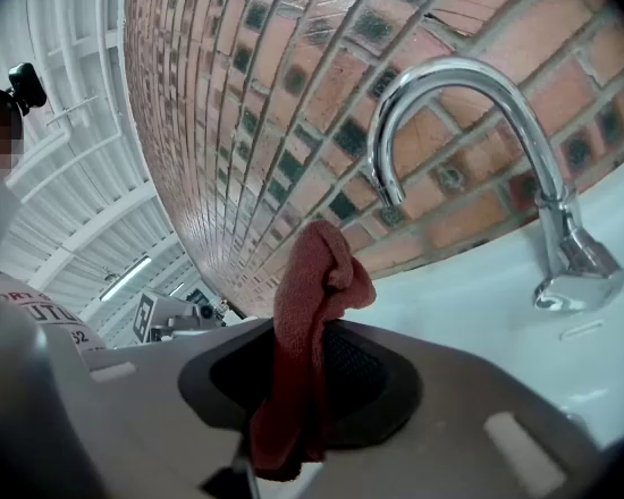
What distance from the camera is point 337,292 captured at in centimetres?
10.9

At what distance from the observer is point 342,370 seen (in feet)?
0.28

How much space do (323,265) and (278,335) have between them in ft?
0.16

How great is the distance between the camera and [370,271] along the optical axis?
36.1 centimetres

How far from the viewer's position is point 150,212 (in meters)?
2.21

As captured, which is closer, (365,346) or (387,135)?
(365,346)

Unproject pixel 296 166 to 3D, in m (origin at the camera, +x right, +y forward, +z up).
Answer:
(-0.027, 0.285, 0.149)

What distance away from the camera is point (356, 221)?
295mm

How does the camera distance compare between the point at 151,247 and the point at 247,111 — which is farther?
the point at 151,247

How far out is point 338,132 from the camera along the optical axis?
205mm

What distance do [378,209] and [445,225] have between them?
10.1 centimetres

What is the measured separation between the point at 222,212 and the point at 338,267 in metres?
0.65

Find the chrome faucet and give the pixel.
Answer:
(570, 251)

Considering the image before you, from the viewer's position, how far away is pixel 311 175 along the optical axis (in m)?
0.28

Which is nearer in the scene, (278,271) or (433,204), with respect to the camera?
(433,204)

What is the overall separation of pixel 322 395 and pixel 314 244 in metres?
0.10

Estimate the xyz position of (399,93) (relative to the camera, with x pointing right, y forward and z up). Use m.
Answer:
(0.062, 0.084, 0.106)

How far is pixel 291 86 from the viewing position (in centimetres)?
18.6

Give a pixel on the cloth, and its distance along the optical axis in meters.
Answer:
(311, 345), 0.097 meters
